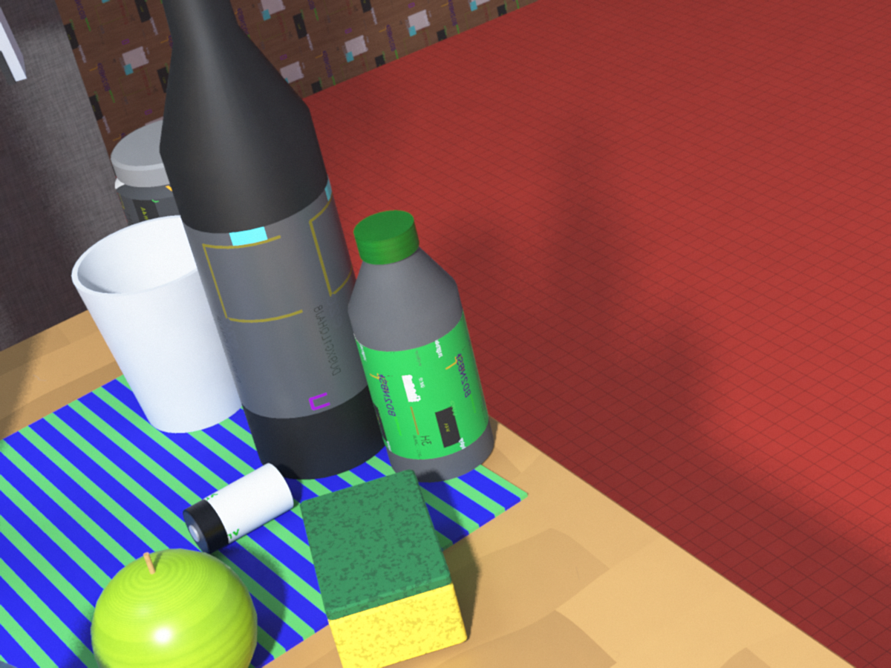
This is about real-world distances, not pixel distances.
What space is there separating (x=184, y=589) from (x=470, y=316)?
81.62 inches

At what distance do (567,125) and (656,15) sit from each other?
49.5 centimetres

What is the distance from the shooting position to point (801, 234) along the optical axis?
111.43 inches

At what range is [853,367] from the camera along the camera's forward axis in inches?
98.16

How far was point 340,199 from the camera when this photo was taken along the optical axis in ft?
10.776

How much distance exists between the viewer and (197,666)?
761 millimetres

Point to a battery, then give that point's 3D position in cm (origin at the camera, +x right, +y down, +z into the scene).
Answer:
(237, 508), at (-10.3, 8.7, 88.5)

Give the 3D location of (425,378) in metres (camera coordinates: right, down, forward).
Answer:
(-0.010, 0.022, 0.872)

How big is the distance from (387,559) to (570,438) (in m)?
1.710

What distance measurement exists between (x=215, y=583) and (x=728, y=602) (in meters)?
0.226

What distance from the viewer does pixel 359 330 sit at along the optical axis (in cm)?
87.0

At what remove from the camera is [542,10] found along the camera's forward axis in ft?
12.666

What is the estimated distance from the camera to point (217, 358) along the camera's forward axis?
975 mm

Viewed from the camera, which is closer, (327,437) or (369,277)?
(369,277)

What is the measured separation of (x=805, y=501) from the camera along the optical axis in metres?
2.266

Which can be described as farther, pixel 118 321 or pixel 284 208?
pixel 118 321

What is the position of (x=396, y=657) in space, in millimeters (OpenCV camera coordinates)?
(-22, 144, 791)

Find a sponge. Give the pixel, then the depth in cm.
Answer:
(382, 572), 78.6 cm

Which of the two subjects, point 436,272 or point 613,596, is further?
point 436,272
